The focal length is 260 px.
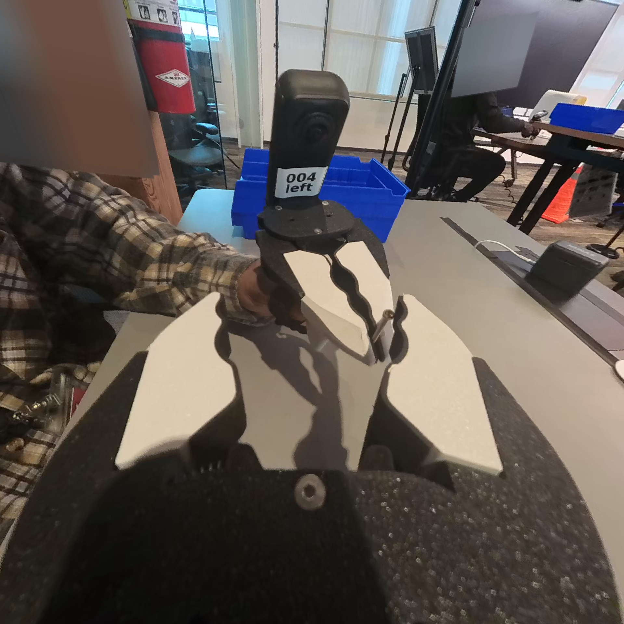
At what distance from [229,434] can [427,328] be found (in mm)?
77

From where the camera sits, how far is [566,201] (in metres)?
2.889

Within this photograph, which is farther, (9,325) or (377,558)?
(9,325)

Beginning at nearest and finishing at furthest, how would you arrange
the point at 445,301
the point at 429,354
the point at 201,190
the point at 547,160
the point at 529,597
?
the point at 529,597
the point at 429,354
the point at 445,301
the point at 201,190
the point at 547,160

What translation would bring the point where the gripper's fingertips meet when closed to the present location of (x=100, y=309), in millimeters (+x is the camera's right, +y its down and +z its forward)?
(-322, 6, 256)

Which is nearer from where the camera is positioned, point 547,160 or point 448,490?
point 448,490

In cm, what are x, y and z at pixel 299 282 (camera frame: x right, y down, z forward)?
(-0.8, -1.9, 16.5)

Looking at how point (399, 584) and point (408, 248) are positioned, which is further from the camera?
point (408, 248)

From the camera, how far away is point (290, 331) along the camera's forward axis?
12.44 inches

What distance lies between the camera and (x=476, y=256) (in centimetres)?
50.5

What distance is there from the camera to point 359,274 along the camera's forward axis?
6.85 inches

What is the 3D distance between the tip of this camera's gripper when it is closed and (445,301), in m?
0.317

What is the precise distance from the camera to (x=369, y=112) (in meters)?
4.315

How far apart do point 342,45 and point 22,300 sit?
5.339 m

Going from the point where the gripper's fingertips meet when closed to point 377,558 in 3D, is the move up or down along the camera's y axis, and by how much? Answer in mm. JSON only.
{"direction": "down", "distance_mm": 48}

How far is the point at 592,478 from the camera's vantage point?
22.2 centimetres

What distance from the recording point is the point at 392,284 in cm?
40.9

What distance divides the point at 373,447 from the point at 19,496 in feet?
1.119

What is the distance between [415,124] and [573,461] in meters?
5.474

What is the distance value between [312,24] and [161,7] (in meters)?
4.718

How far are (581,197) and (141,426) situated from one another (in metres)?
3.106

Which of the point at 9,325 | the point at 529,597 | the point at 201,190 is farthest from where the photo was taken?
the point at 201,190

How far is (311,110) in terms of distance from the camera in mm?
152

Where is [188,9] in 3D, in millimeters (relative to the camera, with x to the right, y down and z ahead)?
(-1471, -3606, 3121)

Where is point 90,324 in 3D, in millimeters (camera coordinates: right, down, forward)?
(-320, 19, 378)

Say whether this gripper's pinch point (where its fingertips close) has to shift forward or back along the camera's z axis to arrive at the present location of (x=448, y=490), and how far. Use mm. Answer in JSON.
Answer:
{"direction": "back", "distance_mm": 89}

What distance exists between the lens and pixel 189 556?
4.1cm
